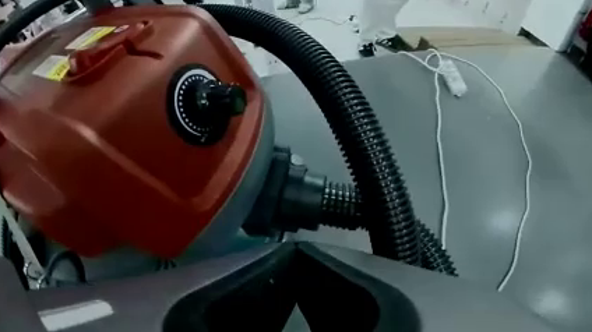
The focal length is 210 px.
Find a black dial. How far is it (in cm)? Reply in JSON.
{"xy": [198, 102], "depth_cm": 11.3}
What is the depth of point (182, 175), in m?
0.109
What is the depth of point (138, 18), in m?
0.124
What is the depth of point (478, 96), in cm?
69.4
